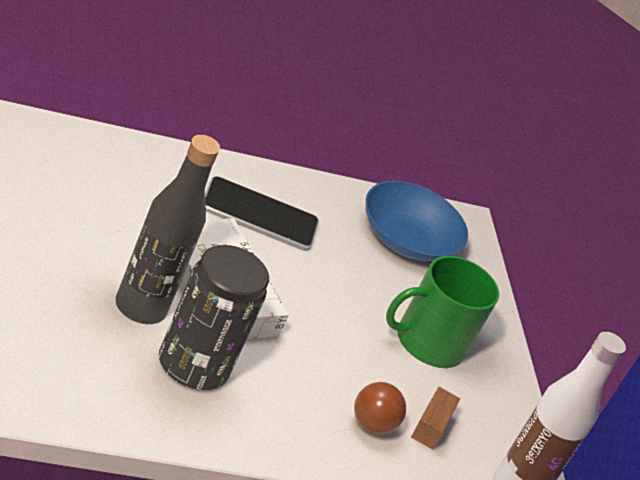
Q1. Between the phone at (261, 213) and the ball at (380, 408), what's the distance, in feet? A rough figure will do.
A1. 1ft

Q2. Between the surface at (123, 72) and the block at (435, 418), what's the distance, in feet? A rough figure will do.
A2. 6ft

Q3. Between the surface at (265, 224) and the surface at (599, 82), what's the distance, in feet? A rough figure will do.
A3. 7ft

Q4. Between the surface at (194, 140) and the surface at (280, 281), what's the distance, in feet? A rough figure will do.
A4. 1ft

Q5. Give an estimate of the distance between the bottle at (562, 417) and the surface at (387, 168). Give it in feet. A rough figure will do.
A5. 6ft

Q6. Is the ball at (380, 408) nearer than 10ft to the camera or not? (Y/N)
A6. Y

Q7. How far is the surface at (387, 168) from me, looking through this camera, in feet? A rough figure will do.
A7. 11ft

